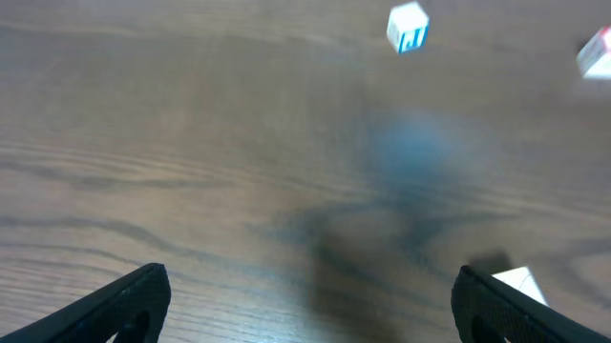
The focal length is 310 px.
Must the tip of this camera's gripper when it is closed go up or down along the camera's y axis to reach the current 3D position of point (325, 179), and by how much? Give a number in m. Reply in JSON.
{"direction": "up", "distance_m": 0.027}

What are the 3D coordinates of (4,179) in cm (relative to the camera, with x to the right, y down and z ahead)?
(-30.2, 0.8, 30.6)

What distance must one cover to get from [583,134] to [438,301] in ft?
0.668

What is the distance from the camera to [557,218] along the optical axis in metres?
0.246

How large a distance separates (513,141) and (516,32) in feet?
0.460

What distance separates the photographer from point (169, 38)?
14.72 inches

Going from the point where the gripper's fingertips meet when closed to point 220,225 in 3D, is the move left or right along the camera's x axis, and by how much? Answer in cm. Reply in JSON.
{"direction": "left", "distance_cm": 7.5}

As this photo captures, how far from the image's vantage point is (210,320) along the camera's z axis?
0.773 ft

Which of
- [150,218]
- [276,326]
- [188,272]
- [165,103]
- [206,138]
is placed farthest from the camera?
[165,103]

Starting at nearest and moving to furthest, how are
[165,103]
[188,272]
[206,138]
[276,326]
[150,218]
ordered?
[276,326] < [188,272] < [150,218] < [206,138] < [165,103]

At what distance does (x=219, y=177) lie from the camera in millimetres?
287

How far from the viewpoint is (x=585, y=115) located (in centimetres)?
28.3

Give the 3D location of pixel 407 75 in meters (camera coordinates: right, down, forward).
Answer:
(0.102, -0.099, 0.320)

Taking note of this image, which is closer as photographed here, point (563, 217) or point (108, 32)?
point (563, 217)

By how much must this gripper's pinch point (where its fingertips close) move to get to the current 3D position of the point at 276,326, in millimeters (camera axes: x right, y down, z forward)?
(-23, 82, 135)

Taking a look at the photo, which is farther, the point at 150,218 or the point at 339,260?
the point at 150,218

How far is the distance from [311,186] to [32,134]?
0.306 meters

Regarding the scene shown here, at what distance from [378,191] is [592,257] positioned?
0.543 feet

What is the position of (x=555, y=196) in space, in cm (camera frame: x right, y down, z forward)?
(20.5, 2.1, 25.4)

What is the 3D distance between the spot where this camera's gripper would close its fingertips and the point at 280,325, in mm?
159

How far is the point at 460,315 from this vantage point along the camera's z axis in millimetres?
91

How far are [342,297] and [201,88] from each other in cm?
25.4

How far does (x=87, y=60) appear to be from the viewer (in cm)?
36.9

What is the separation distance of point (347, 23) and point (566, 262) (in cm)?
31.1

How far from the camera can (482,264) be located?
237mm

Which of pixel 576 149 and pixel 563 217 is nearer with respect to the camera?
pixel 563 217

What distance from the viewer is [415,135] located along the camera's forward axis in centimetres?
28.9
